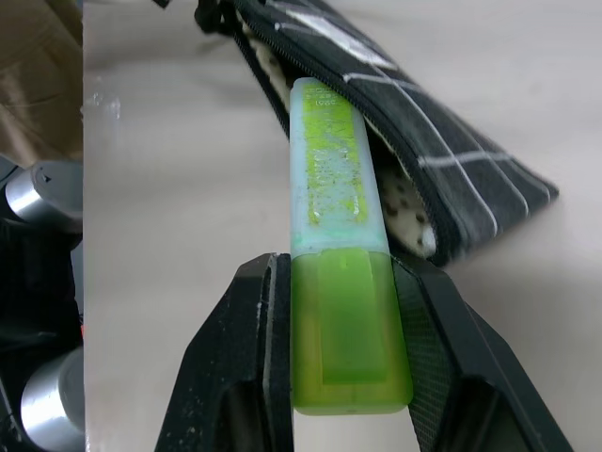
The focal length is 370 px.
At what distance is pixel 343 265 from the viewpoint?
8.5cm

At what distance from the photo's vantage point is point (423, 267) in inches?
3.27

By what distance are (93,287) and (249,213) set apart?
0.10 metres

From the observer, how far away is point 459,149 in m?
0.15

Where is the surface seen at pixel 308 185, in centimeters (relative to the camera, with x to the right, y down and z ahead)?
(0.4, -1.1, 10.3)

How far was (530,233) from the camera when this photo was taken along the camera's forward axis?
0.640 ft

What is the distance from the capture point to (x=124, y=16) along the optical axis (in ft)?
1.05

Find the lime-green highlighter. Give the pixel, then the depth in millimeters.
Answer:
(331, 188), 102 millimeters

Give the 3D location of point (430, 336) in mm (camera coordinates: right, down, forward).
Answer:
(25, 20, 66)

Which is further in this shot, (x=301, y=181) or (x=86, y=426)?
(x=86, y=426)

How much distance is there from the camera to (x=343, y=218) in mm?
95

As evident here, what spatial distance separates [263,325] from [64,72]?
0.68 m

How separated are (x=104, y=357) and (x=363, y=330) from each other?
0.17 metres

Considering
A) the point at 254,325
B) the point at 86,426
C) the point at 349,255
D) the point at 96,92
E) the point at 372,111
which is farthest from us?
the point at 96,92

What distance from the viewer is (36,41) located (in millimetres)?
528

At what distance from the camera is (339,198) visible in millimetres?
100

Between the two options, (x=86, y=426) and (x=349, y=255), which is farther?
(x=86, y=426)

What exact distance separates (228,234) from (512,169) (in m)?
0.16
